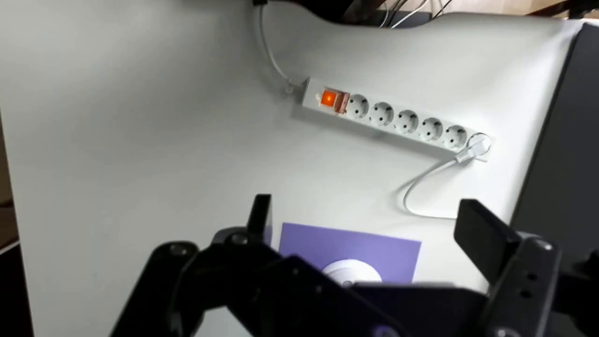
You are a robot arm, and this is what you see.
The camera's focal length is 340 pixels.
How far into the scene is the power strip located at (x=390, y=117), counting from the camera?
55.8 centimeters
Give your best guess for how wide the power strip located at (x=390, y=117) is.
4.6 centimeters
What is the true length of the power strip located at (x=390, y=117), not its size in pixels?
28.3 centimeters
